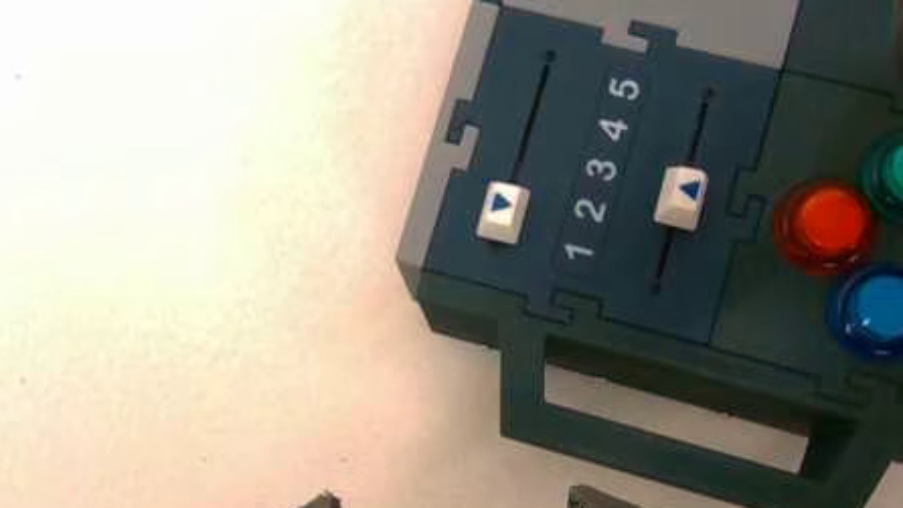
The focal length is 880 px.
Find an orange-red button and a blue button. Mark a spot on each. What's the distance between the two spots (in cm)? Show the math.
Orange-red button: pixel (827, 221), depth ≈ 27.9 cm
Blue button: pixel (881, 310), depth ≈ 27.5 cm
Difference across the image ≈ 3.3 cm
Depth difference = 27.9 - 27.5 = 0.4 cm
Total distance = sqrt(difference across the image^2 + depth difference^2) = sqrt(3.3^2 + 0.4^2) = 3.3 cm
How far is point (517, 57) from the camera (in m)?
0.305
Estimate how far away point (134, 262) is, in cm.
40.2
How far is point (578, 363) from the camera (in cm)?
33.8
